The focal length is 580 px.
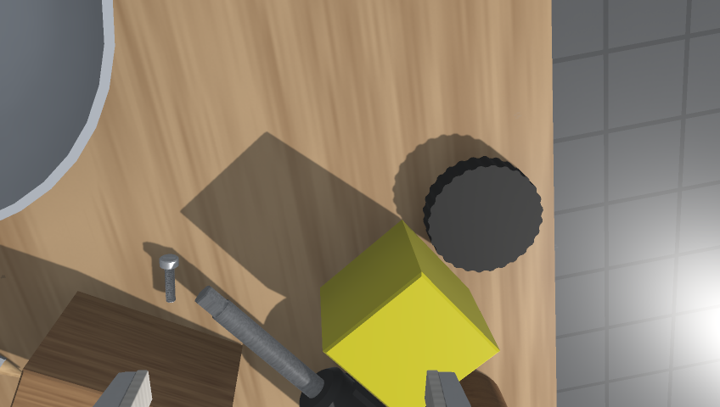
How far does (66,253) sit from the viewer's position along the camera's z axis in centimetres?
23.7

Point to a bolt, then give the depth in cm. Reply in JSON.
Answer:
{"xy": [169, 268], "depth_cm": 23.5}

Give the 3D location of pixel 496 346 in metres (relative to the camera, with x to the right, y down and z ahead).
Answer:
(0.051, 0.053, 0.217)

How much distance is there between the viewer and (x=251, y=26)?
21.0 centimetres

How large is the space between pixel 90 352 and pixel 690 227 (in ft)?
0.835

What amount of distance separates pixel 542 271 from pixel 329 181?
0.344ft

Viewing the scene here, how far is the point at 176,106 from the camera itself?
0.717 ft

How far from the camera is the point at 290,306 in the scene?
25.5cm

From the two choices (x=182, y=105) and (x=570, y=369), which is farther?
(x=570, y=369)

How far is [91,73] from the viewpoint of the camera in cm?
18.3

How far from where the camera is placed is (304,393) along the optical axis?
25.2cm

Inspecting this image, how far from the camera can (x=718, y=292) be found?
273 millimetres

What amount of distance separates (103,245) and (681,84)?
0.242 meters

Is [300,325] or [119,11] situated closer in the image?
[119,11]

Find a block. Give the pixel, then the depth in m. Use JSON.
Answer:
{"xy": [402, 320], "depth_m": 0.207}

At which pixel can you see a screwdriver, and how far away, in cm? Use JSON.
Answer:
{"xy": [311, 384], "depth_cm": 25.0}

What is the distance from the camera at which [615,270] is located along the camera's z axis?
10.38 inches

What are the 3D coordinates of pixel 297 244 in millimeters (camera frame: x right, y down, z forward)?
(-26, 17, 244)

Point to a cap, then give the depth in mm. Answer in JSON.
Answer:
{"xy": [482, 214], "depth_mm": 233}

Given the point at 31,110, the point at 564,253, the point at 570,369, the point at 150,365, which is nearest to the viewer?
the point at 31,110

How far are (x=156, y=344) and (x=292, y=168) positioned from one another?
0.090m
